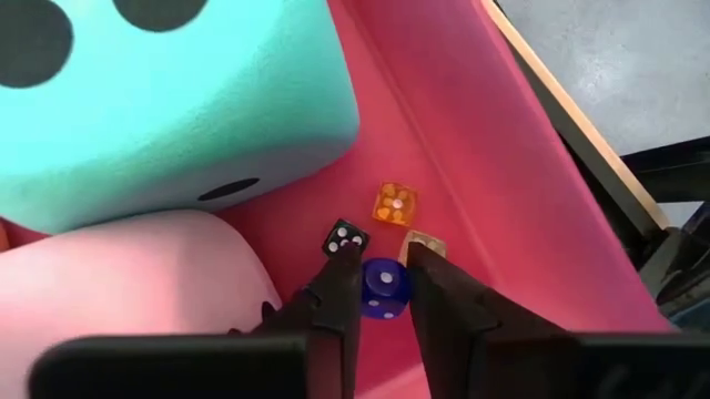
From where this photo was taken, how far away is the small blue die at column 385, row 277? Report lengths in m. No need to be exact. 0.10 m.
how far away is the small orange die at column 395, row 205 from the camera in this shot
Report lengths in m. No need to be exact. 0.13 m.
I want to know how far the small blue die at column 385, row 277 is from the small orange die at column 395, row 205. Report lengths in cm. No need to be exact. 4 cm.
